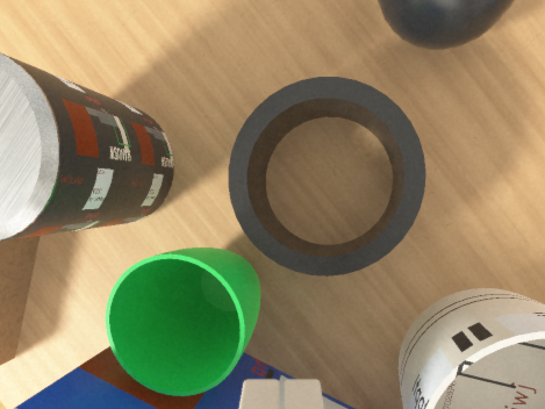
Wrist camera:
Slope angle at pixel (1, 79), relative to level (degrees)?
1
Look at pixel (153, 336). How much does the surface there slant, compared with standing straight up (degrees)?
5
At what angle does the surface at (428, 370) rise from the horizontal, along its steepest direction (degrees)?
89
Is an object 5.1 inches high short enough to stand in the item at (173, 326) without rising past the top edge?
no
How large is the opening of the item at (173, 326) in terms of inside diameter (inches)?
2.4
